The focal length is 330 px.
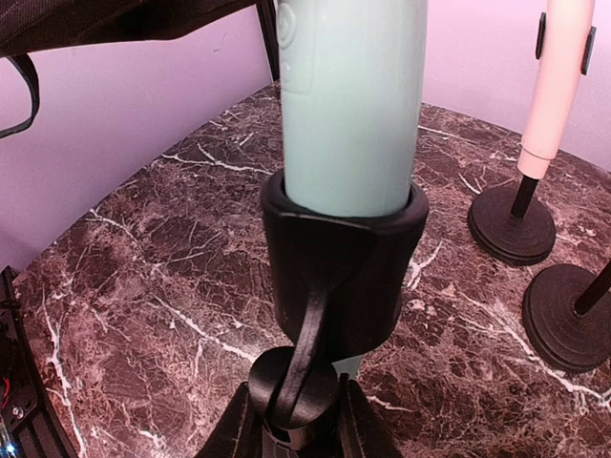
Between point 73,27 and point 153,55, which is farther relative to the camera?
point 153,55

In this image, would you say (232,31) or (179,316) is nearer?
(179,316)

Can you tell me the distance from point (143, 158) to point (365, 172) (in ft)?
1.963

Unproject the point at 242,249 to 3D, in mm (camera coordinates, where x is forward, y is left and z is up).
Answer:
(362, 61, -22)

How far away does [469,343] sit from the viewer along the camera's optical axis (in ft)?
0.805

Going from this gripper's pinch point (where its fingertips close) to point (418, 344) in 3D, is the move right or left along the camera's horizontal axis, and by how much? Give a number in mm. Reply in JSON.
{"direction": "right", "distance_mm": 104}

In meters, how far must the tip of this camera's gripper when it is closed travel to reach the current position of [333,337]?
0.030

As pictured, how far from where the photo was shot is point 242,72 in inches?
26.21

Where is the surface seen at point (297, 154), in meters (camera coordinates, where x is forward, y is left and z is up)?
(0.069, 0.000, 0.016)

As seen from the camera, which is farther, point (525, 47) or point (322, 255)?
point (525, 47)

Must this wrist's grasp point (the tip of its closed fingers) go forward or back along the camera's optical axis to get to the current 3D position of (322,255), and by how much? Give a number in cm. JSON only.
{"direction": "back", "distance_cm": 2.3}

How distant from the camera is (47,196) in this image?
1.439ft

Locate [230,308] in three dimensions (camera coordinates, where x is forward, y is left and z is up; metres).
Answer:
(0.312, 0.065, -0.078)

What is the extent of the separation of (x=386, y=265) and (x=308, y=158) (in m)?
0.029

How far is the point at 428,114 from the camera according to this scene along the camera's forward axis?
0.498 meters

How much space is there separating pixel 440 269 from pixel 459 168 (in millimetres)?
171

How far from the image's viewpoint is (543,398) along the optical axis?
0.194 m

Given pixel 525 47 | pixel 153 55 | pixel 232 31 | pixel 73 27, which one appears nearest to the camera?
pixel 73 27

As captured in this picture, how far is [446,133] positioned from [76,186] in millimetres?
618

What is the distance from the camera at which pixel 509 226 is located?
297 mm

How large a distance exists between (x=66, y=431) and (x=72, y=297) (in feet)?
0.587

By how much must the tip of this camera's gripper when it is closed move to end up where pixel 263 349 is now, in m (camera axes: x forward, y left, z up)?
(0.184, 0.030, -0.055)

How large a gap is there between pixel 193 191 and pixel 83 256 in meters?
0.190

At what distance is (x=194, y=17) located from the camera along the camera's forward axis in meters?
0.063

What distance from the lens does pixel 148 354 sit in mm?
287

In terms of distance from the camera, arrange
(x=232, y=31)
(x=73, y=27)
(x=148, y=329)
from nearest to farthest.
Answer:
(x=73, y=27)
(x=148, y=329)
(x=232, y=31)

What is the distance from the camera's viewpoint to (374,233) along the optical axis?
67mm
